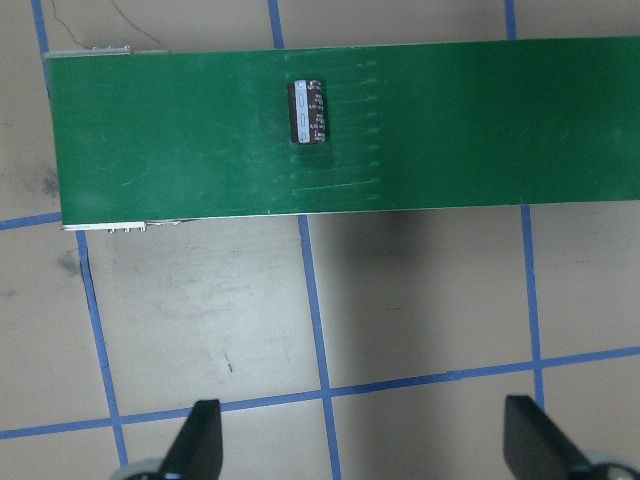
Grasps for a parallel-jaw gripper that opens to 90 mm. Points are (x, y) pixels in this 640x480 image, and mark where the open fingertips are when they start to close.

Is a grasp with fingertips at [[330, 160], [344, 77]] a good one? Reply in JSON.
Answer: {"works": false, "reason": "misses"}

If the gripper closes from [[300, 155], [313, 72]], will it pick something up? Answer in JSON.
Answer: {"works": true}

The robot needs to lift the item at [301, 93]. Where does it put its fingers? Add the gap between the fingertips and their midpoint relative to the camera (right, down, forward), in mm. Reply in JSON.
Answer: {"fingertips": [[277, 116], [335, 111]], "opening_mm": 53, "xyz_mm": [-16, -114, 423]}

